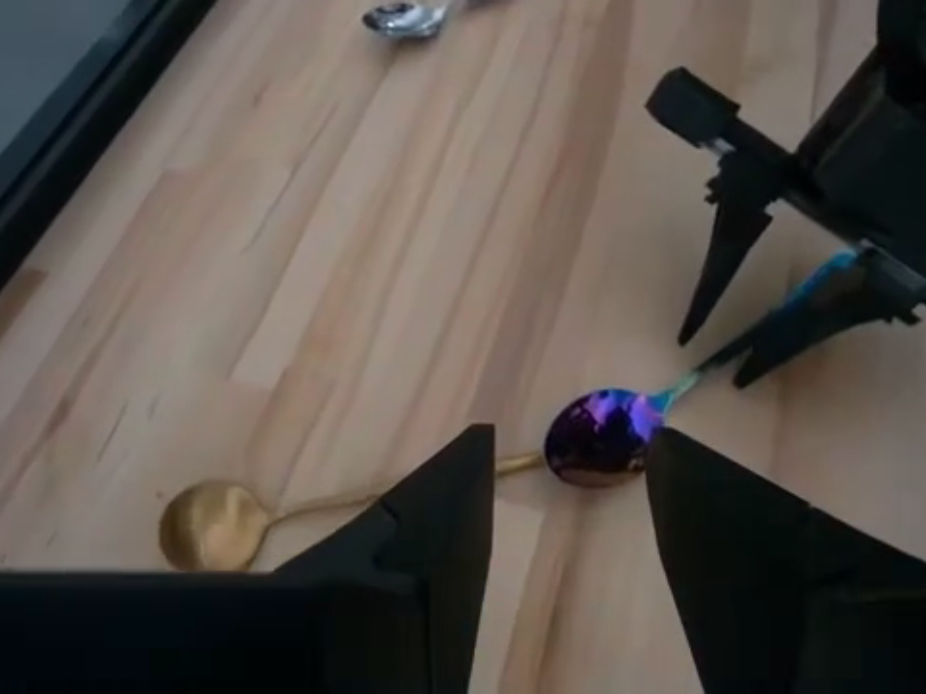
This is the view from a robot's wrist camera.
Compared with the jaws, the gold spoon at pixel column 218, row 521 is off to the left.
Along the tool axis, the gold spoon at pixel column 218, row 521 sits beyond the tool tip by 0.121 m.
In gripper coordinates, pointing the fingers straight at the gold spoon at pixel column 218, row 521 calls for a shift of 0.137 m left and 0.098 m down.
